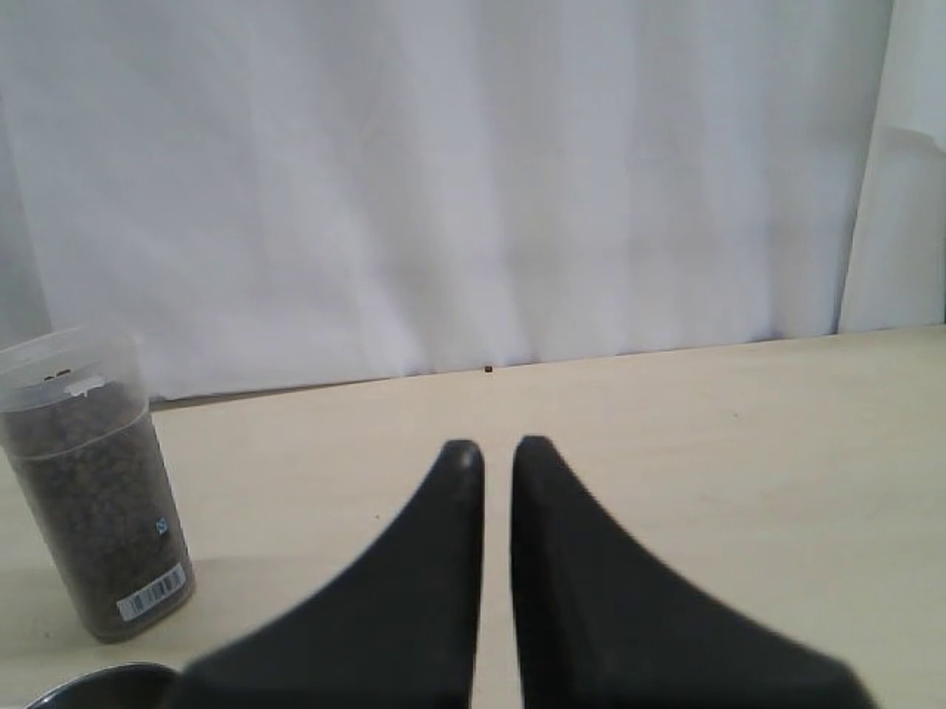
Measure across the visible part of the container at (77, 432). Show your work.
Real size ≈ 18.1 cm
Edge pixels: (52, 335), (129, 635)
Size in the image = √((129 - 52)² + (635 - 335)²) = 310 px
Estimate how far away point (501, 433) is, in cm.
61.0
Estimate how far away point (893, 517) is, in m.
0.463
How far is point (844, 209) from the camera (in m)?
0.696
